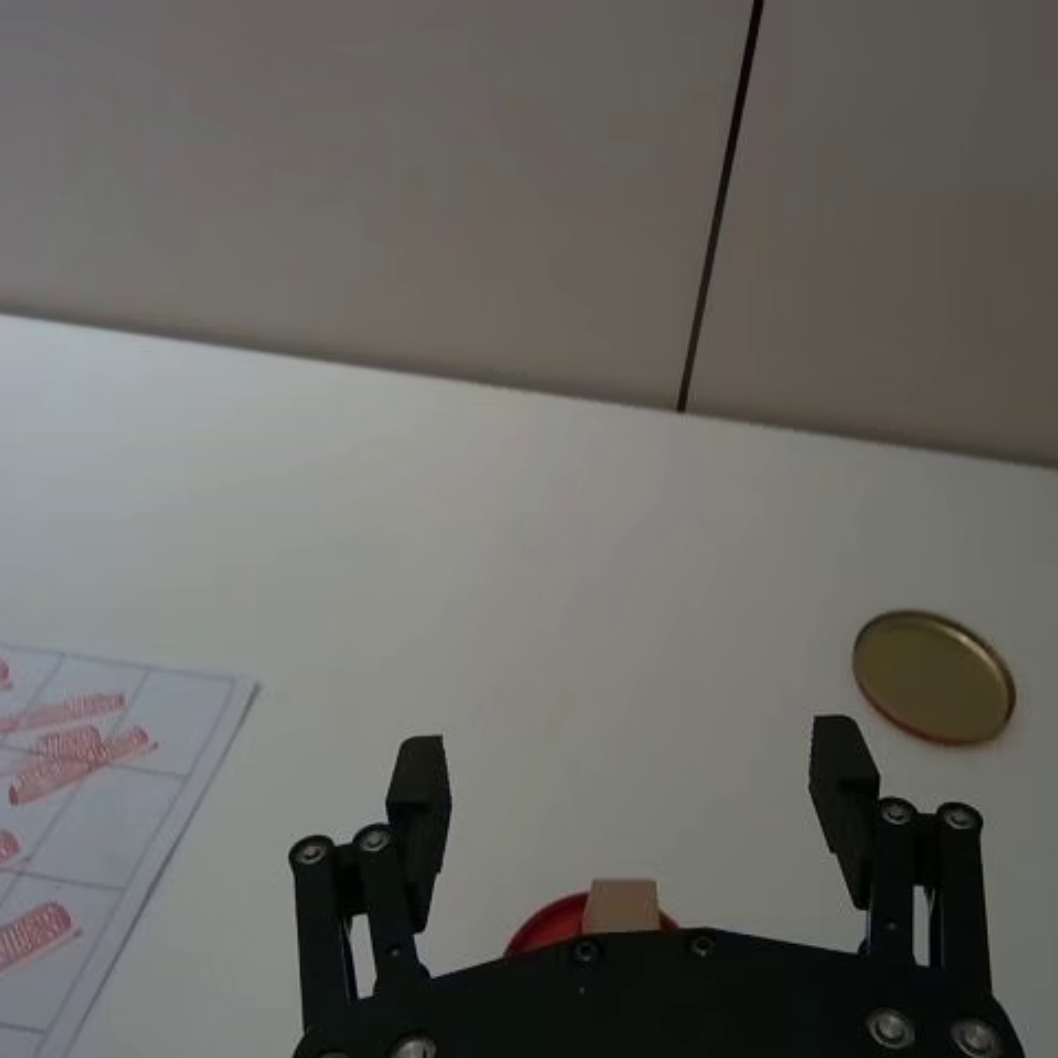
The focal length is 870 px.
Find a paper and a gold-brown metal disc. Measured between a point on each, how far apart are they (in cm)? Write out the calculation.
Paper: at (58, 770), depth ≈ 28.3 cm
Gold-brown metal disc: at (929, 673), depth ≈ 33.4 cm
Gap in the image plane ≈ 30.6 cm
Depth gap = 33.4 - 28.3 = 5.1 cm
Distance = √(gap in the image plane² + depth gap²) = √(30.6² + 5.1²) = 31.0 cm
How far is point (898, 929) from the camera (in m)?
0.135
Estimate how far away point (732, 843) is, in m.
0.286
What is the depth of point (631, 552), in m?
0.368
